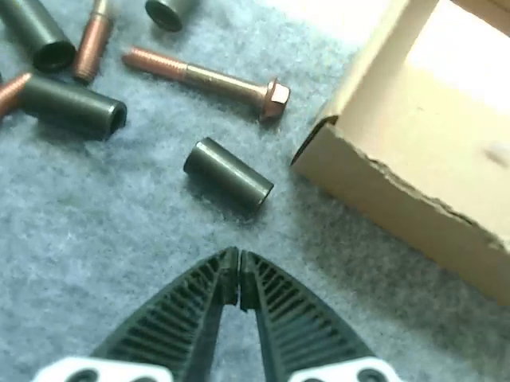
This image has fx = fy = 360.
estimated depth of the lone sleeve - 13.9cm.
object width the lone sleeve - 1.6cm.
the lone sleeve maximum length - 3.5cm.
